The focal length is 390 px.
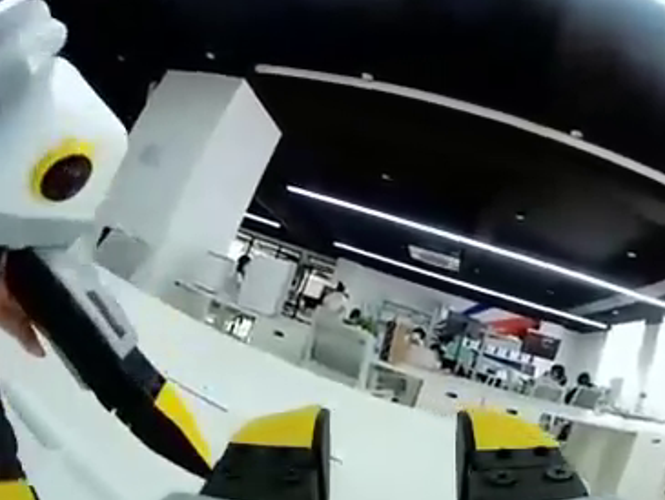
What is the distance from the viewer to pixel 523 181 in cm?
330.6

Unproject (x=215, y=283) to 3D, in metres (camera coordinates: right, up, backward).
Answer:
(-0.916, -0.261, -2.905)

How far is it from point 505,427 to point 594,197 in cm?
383.3

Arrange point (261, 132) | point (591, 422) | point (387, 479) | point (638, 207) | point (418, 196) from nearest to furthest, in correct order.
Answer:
point (387, 479), point (591, 422), point (638, 207), point (261, 132), point (418, 196)

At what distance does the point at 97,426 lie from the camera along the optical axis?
29.3cm

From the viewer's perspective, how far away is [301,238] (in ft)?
16.638

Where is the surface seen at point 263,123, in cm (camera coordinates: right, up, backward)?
(-75.5, 131.5, -385.3)

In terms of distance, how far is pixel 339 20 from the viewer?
2476 mm

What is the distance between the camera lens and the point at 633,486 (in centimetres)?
174.0

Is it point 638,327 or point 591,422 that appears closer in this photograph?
point 591,422

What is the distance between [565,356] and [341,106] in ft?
14.081

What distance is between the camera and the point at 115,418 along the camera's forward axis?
0.329 m

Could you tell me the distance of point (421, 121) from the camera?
3.172m

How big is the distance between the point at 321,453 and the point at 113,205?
3753 mm

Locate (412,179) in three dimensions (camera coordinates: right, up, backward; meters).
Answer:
(0.876, 0.777, -4.132)

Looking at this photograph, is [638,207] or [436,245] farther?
[436,245]

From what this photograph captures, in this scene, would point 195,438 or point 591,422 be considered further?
point 591,422

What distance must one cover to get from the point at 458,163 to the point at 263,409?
3389 millimetres

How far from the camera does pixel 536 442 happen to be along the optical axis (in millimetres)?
79

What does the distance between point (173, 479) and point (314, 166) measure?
460.6 cm

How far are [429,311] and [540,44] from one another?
353.1cm

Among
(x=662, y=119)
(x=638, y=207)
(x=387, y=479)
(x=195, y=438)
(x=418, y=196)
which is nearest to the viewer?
(x=195, y=438)

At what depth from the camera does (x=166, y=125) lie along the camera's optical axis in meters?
3.320
